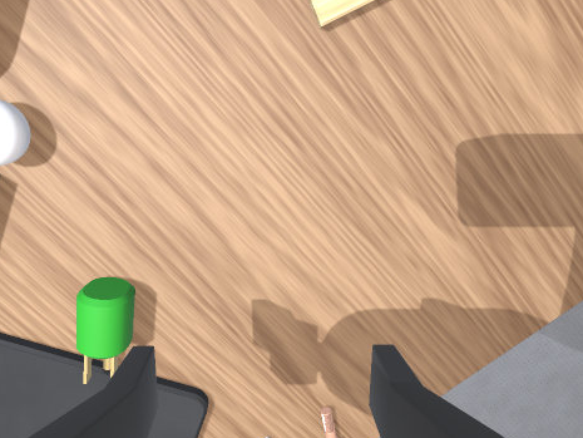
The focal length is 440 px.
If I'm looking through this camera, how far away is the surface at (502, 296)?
232 millimetres
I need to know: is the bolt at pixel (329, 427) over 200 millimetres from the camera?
Yep
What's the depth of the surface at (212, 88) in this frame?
193 millimetres
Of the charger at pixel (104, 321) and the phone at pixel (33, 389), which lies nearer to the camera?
The charger
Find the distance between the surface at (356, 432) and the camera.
253 millimetres
